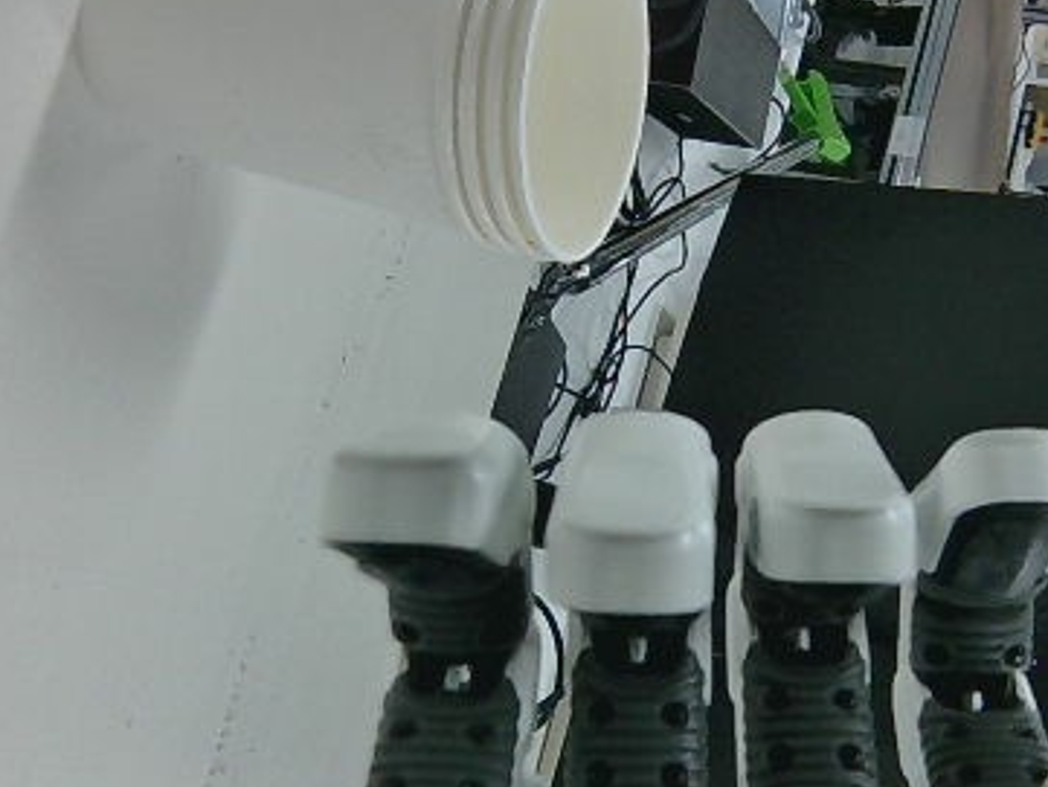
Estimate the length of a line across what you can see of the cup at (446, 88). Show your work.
Actual span ~ 13.8 cm
Opposite edges: (91, 88), (645, 88)
Apparent span = 645 - 91 = 554 px
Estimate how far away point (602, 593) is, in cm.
16.4
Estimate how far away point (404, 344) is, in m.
0.519
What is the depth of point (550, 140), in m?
0.330
